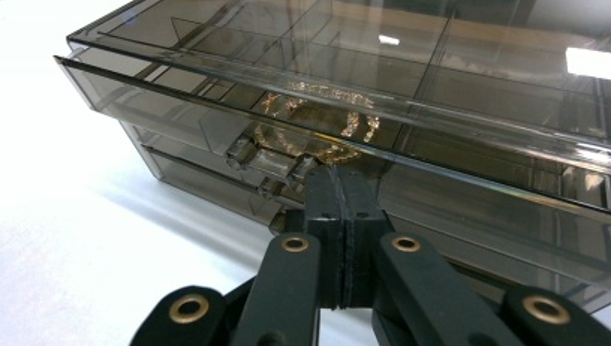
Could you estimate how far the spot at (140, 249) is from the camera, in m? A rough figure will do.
0.19
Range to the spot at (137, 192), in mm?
220
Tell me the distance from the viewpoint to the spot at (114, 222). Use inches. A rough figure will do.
8
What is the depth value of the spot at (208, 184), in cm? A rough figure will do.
19
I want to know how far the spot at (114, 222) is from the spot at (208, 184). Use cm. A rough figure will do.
7
